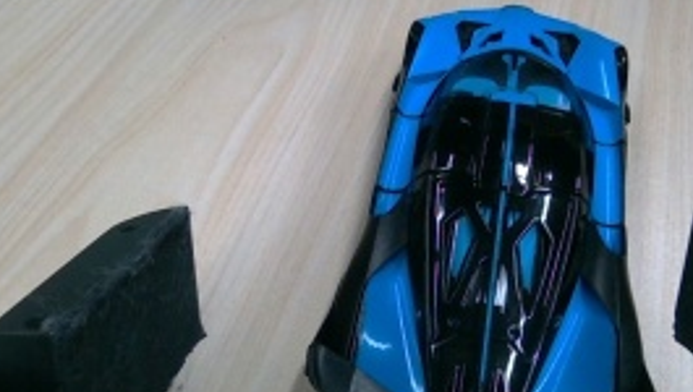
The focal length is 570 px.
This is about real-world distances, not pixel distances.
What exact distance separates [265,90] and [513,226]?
0.11 metres

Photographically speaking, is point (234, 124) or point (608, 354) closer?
point (608, 354)

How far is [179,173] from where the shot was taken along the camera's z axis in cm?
18.2

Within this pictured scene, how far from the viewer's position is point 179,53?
0.21 meters

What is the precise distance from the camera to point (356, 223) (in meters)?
0.17

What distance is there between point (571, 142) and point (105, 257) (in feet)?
0.35

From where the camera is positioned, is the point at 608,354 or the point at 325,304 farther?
the point at 325,304

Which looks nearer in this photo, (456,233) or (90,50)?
(456,233)

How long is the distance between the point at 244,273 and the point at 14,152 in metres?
0.09

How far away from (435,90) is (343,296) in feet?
0.21

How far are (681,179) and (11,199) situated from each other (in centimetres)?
20.5

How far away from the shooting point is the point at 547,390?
0.343 feet

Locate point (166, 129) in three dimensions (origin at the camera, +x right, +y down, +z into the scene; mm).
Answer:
(-59, -22, 193)

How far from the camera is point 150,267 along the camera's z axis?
3.13 inches

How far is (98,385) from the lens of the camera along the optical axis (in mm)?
68

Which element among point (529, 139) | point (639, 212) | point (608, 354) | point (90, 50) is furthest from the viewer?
point (90, 50)

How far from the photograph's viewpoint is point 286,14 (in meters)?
0.22

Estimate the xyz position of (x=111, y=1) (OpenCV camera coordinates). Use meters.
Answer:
(-0.094, -0.078, 0.234)

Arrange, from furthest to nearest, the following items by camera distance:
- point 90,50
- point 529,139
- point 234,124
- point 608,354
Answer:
1. point 90,50
2. point 234,124
3. point 529,139
4. point 608,354

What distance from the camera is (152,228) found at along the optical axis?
85 millimetres

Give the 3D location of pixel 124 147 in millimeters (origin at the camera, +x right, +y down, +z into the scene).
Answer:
(-72, -16, 190)

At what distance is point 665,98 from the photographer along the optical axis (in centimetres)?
18.1

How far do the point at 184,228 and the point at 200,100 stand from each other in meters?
0.12
